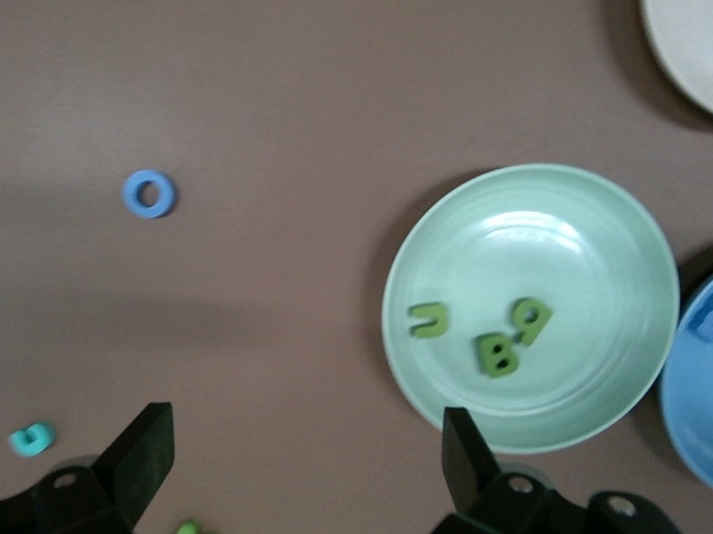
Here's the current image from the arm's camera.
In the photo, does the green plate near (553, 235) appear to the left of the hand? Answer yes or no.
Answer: No
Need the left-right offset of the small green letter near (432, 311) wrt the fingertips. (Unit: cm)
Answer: Right by 7.6 centimeters
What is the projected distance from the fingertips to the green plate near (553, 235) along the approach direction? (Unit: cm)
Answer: About 16.2 centimeters
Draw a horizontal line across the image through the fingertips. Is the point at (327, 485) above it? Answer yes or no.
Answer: No
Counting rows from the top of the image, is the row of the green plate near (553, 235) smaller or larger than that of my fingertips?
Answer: Smaller
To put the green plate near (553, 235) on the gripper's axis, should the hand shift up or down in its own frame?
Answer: Up
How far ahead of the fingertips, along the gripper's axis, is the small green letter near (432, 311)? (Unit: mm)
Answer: About 156 millimeters
